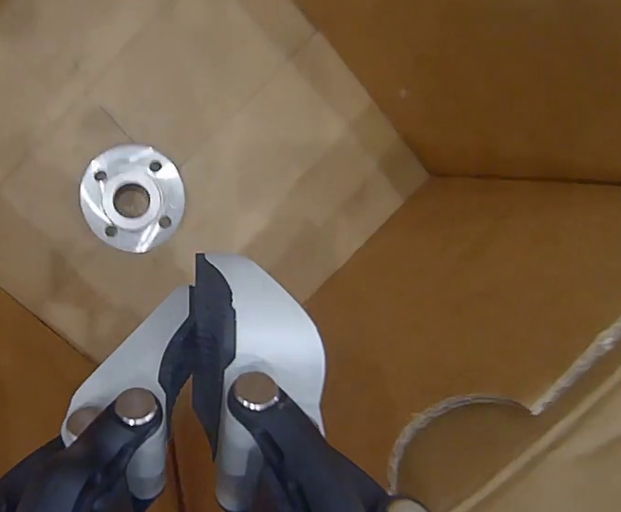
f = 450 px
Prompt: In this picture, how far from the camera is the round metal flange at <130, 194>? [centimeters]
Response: About 22.8 centimeters from the camera.

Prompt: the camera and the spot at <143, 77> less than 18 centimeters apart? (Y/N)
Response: N.

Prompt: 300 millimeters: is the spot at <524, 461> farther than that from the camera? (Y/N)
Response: N.

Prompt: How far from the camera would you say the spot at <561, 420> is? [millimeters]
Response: Estimated at 149 millimeters.

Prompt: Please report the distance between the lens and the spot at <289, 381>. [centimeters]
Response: Estimated at 9.4 centimeters.

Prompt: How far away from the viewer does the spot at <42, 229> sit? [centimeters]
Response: It's 21.7 centimeters away.

